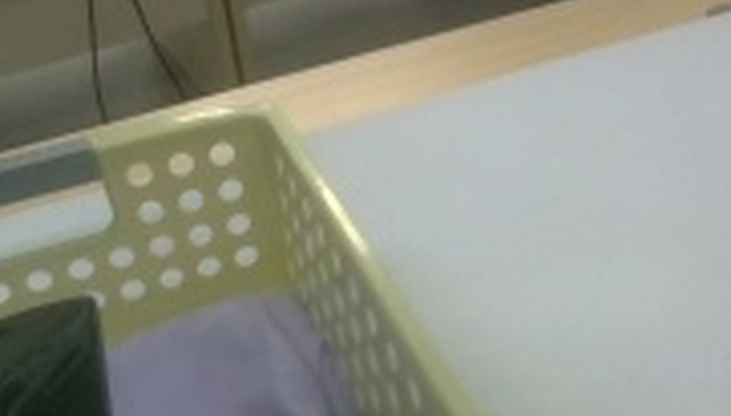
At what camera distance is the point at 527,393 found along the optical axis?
12.36 inches

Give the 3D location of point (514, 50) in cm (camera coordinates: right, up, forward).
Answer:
(9.6, 10.0, 56.5)

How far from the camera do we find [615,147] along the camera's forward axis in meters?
0.43

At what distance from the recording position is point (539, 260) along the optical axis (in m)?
0.37

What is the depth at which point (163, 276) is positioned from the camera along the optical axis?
1.115 feet

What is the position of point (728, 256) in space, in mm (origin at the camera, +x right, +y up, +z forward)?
(155, -21, 364)

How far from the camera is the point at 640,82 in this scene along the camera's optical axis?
48.1 cm

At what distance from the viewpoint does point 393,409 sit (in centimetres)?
24.7

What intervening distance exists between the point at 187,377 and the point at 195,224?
6.0 centimetres

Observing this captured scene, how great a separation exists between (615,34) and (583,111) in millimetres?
135

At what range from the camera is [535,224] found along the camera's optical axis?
1.284 ft

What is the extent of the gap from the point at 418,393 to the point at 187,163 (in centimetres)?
14.5

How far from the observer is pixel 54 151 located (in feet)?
1.01

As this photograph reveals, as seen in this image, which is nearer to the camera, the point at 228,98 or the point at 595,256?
the point at 595,256

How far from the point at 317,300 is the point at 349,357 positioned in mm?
35

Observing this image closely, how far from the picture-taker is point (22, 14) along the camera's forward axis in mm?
1414

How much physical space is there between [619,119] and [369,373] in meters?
0.25

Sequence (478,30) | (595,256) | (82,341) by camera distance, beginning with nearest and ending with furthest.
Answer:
(82,341) < (595,256) < (478,30)

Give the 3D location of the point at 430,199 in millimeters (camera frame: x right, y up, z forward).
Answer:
(31, 3, 413)

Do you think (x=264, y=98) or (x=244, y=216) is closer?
(x=244, y=216)

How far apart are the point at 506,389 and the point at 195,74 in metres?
1.40

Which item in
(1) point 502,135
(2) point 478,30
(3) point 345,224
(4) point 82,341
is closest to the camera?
(4) point 82,341

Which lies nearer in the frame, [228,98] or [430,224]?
[430,224]
